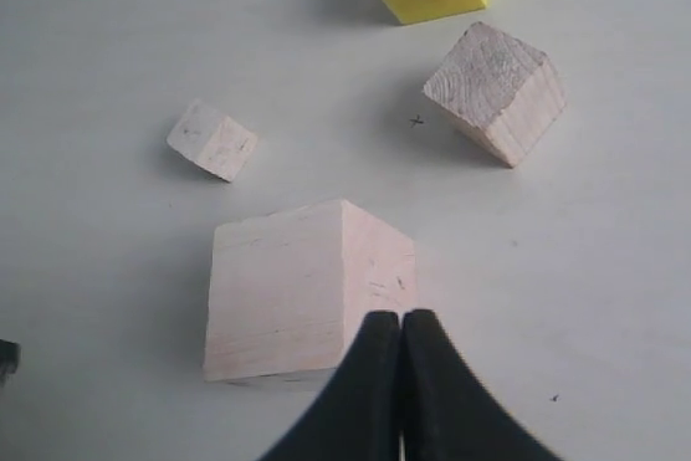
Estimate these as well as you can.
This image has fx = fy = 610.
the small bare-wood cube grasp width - 5.4 centimetres.
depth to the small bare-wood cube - 41.7 centimetres.
